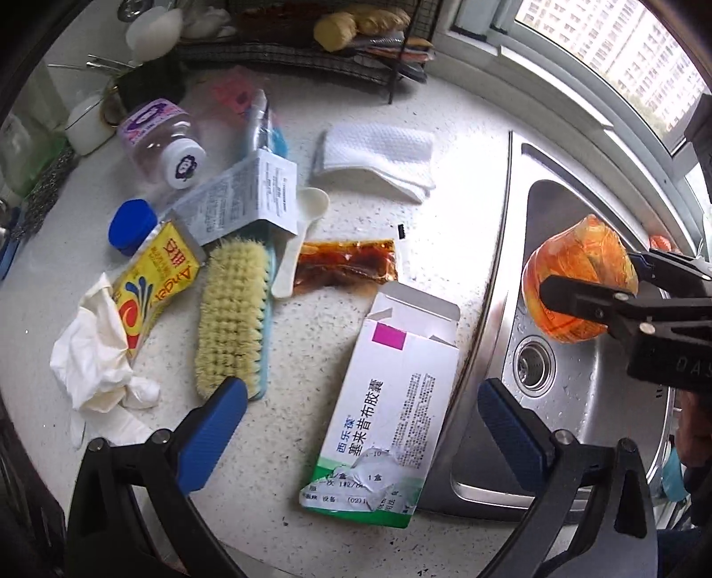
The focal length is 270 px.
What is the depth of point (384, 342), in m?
0.139
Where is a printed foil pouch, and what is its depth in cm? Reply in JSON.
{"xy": [242, 198], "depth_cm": 15.3}
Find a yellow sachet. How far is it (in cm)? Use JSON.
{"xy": [153, 276], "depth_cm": 14.4}
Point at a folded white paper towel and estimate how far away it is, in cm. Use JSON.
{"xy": [378, 158], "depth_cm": 19.3}
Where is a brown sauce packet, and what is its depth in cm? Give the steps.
Pixel: (347, 266)
Endpoints: (296, 268), (395, 258)
Apparent size = √((395 - 296)² + (268 - 258)²) = 100 px
Real size ≈ 6.2 cm
Depth = focal length × real size / apparent size = 270 × 6.2 / 100 = 16.7 cm
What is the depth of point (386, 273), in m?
0.169
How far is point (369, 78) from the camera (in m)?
0.224
